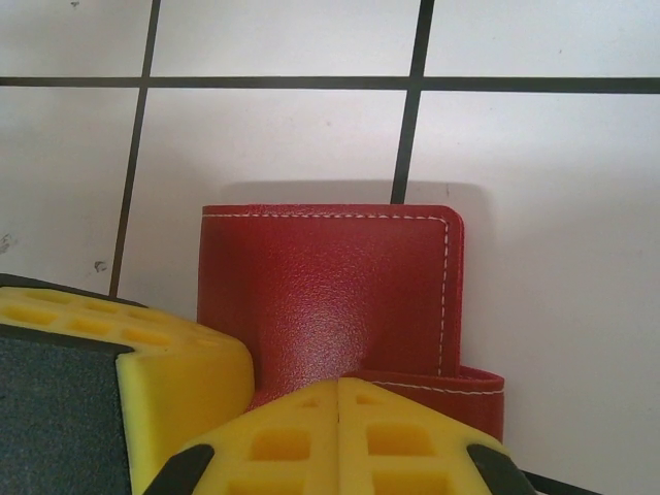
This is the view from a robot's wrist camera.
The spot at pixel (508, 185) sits 106 millimeters from the camera.
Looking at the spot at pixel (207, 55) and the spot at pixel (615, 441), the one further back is the spot at pixel (207, 55).
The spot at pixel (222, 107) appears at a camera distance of 137 millimeters.
